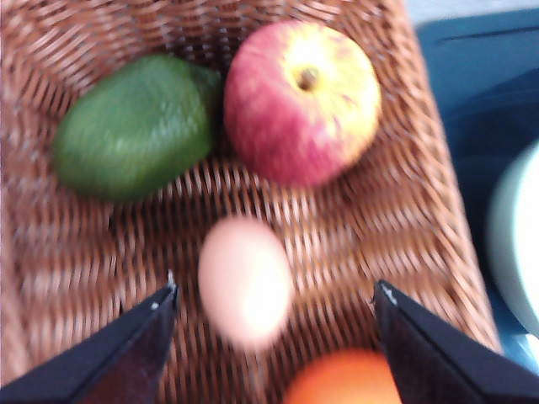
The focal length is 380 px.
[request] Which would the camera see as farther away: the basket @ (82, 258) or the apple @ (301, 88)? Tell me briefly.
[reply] I'd go with the basket.
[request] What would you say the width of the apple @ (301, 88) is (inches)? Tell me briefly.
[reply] 2.6 in or so.
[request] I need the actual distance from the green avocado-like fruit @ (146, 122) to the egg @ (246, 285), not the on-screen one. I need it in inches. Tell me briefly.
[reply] approx 3.2 in
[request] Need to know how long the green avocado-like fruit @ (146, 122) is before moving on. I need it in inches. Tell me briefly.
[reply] around 3.4 in
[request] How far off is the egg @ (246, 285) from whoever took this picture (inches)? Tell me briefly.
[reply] Approximately 6.7 in.
